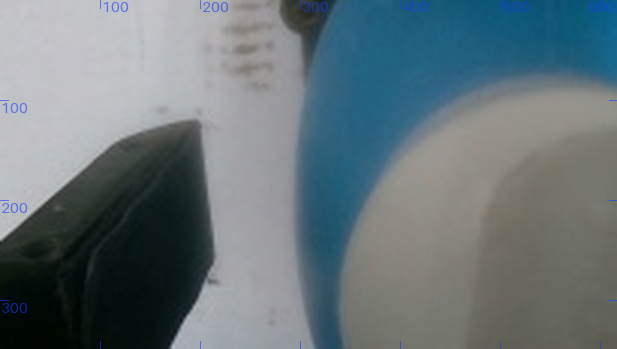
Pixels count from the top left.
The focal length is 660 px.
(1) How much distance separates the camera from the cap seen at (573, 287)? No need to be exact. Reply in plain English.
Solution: Roughly 7 centimetres from the viewpoint.
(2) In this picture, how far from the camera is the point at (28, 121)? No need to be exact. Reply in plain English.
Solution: Approximately 41 centimetres.
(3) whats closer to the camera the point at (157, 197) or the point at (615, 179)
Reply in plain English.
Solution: The point at (615, 179), by the look of it.
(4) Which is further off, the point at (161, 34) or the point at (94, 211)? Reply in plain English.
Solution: The point at (161, 34) is further.
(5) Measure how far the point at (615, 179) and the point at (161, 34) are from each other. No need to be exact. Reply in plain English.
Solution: ~34 centimetres
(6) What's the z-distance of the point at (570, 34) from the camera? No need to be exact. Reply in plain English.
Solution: It's roughly 8 centimetres from the lens.
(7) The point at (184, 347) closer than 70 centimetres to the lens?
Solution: Yep.
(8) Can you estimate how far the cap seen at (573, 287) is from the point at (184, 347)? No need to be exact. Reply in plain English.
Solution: Somewhere around 36 centimetres.
